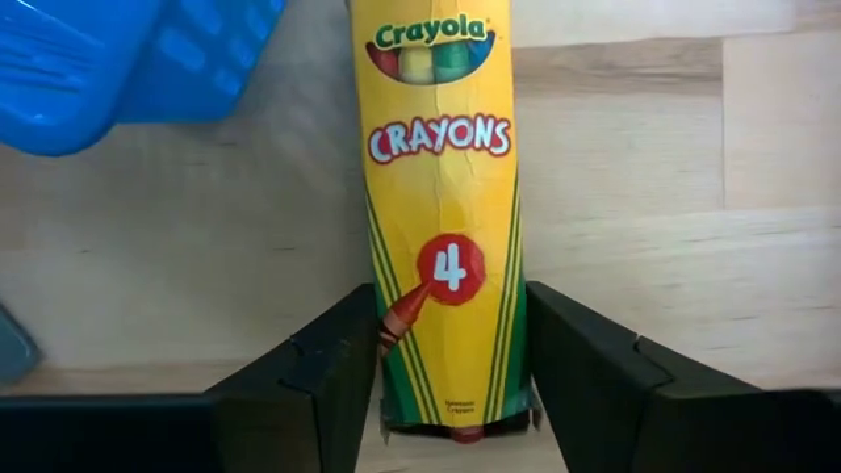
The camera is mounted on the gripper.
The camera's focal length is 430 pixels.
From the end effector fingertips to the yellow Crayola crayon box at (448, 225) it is 1.2 inches.
